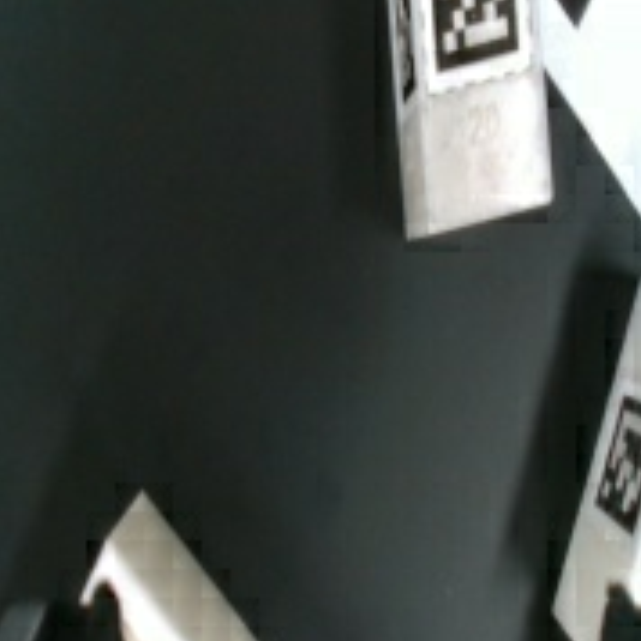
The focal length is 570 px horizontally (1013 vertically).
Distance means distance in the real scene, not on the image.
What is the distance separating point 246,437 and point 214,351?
0.67 inches

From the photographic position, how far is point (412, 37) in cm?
13.9

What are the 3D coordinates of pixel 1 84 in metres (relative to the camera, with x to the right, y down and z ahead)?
(-0.089, -0.037, 0.160)

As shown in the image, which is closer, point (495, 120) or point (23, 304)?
point (495, 120)

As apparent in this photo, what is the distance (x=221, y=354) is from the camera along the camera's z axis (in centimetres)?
16.5

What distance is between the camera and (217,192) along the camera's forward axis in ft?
0.537

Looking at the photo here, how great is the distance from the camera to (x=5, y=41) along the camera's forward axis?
16.0 centimetres

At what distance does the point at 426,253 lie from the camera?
6.57 inches

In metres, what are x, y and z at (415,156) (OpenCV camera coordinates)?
(0.024, -0.023, 0.144)

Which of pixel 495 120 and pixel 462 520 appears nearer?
pixel 495 120

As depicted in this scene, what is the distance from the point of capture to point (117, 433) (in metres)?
0.164

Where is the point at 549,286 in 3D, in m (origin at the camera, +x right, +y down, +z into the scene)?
(0.068, -0.006, 0.169)

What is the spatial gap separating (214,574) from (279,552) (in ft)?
0.063

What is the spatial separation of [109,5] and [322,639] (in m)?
0.119

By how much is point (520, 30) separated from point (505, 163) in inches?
0.72

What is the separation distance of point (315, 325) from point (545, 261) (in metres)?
0.069

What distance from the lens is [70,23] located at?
0.161 metres

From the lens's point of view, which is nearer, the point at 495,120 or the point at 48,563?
the point at 495,120

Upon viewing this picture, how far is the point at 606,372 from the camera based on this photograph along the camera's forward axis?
0.558 ft

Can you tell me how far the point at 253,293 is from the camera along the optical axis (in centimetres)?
16.5
